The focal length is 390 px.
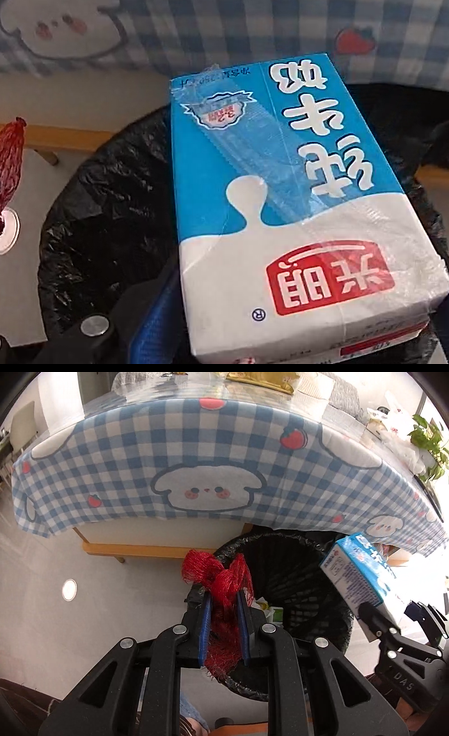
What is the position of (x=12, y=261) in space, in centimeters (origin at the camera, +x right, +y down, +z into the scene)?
(-37.6, 14.1, 61.2)

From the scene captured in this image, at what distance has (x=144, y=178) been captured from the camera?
0.328m

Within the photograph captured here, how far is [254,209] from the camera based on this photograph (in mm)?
105

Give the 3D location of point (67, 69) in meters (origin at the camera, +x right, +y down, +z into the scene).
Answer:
(-0.131, -0.087, 0.294)

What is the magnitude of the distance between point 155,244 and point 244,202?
269mm

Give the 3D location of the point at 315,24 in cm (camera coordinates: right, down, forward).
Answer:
(4.7, -8.6, 20.0)

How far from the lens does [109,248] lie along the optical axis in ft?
1.045

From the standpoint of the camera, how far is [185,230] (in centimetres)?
10.5

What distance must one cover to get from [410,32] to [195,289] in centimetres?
17.9

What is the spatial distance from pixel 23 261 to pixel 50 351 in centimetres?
62.0

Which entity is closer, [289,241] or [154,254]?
[289,241]

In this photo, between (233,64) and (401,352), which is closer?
(401,352)

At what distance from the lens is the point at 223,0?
0.650 ft

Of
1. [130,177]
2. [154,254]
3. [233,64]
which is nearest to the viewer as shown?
[233,64]

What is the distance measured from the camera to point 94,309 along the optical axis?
11.52 inches

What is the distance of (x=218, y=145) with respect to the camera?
122 mm

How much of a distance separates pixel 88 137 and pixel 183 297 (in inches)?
15.63

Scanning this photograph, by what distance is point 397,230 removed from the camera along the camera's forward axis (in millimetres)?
92

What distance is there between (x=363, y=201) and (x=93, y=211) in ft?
0.797

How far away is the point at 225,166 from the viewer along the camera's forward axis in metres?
0.116

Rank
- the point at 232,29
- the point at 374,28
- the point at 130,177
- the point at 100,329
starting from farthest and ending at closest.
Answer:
the point at 130,177 > the point at 232,29 > the point at 374,28 > the point at 100,329

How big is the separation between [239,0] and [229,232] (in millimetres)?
144

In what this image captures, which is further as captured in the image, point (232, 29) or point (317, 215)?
point (232, 29)
